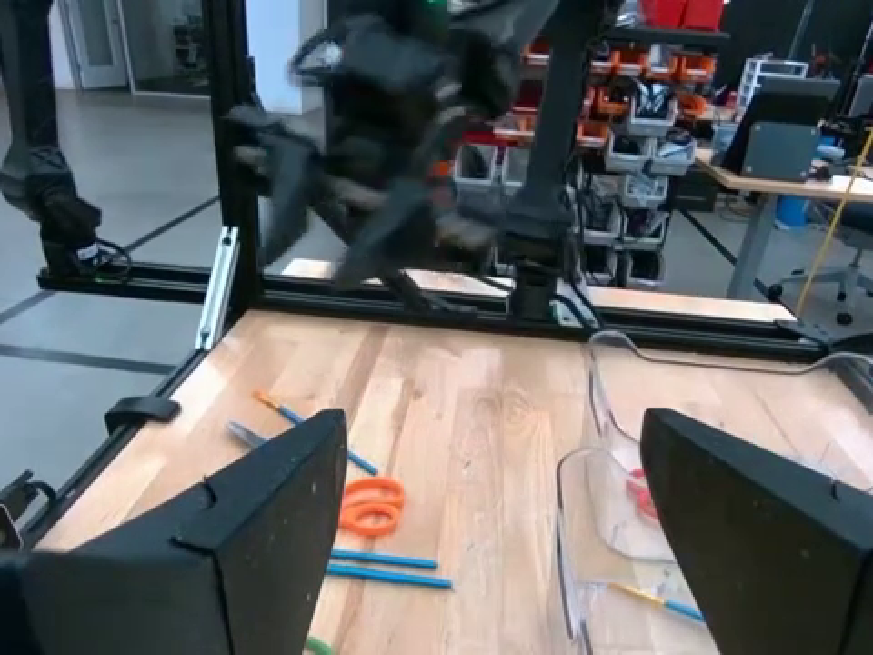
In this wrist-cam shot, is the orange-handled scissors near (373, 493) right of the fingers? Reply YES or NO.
NO.
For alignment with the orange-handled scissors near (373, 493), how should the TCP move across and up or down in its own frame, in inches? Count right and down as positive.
-2.4, 9.1
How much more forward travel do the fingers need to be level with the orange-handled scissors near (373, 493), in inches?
11.7
